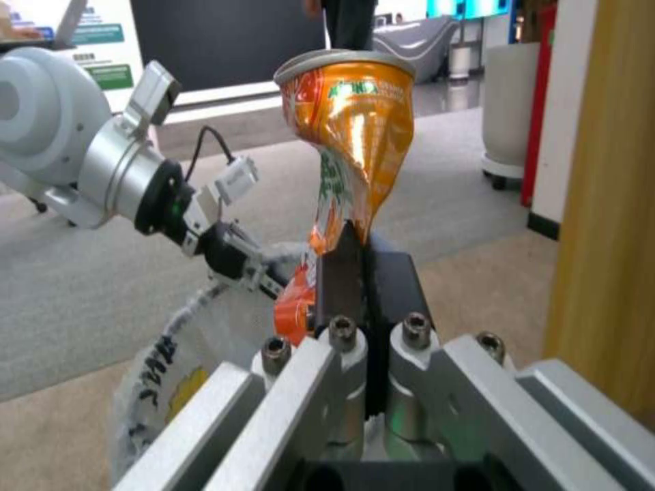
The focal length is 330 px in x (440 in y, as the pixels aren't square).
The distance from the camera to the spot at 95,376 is 82.2 cm.
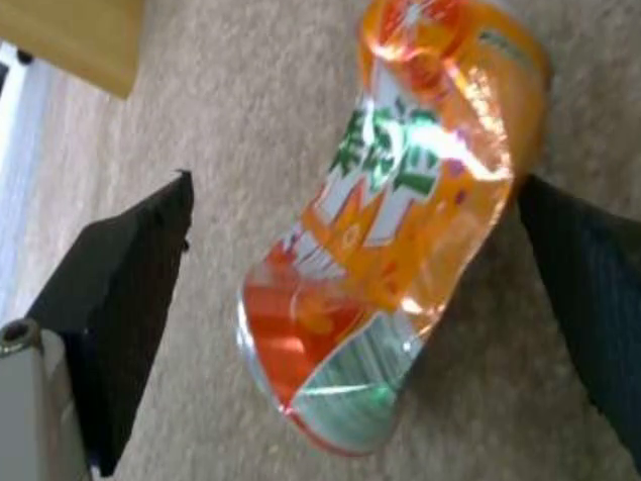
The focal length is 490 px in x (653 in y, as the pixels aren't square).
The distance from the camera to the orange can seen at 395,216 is 13.6 cm.
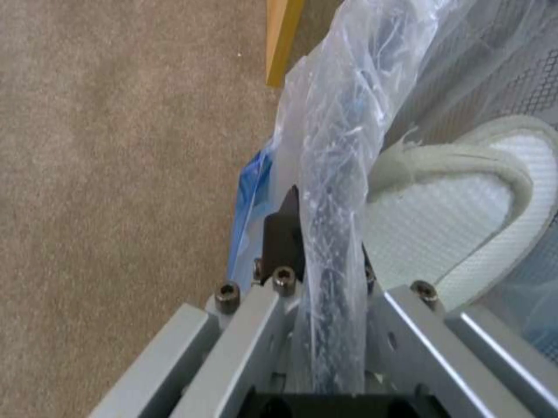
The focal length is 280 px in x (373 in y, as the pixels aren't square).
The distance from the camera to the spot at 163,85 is 48.4 cm.
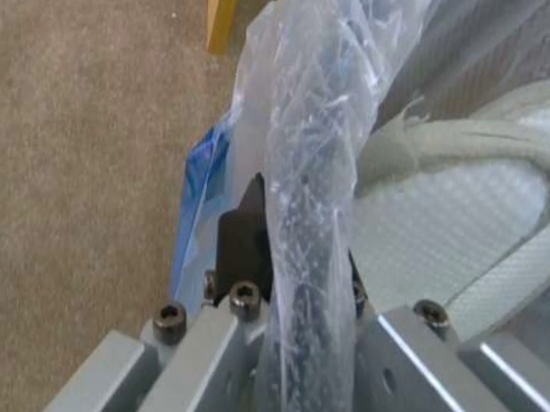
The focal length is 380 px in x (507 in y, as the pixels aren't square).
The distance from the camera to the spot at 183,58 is 55.9 cm.
